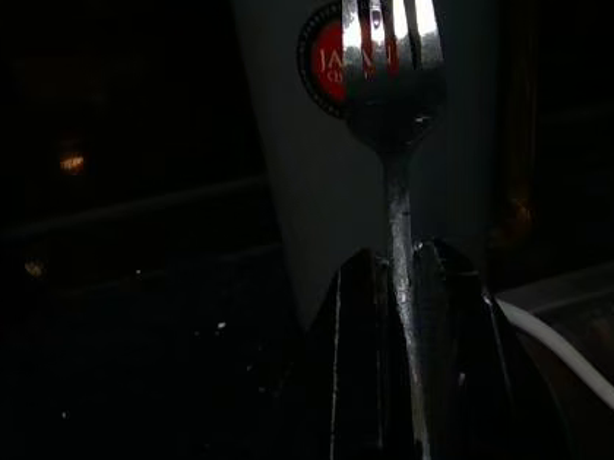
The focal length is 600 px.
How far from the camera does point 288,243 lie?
1.000ft

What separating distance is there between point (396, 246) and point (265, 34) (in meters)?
0.158

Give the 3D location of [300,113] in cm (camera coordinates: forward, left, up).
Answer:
(24.6, 0.3, 4.9)

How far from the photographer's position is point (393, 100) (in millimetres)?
122

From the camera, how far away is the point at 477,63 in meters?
0.242

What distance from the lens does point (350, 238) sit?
27.3 centimetres

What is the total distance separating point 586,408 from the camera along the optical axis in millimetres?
362

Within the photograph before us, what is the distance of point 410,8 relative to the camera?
125mm

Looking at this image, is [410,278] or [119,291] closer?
[410,278]

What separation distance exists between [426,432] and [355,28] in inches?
3.51

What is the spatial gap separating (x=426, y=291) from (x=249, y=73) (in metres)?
0.191

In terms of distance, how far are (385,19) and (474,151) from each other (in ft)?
0.493

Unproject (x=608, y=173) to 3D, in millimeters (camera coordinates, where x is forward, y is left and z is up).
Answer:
(444, -234, 44)

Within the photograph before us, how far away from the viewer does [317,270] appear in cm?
29.5

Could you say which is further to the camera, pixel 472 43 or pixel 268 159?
pixel 268 159

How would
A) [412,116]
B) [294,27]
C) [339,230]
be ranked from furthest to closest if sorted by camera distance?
[339,230], [294,27], [412,116]

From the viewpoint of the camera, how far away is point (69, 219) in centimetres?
40.3

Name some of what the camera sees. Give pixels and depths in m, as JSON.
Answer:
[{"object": "fork", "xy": [388, 67], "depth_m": 0.123}]
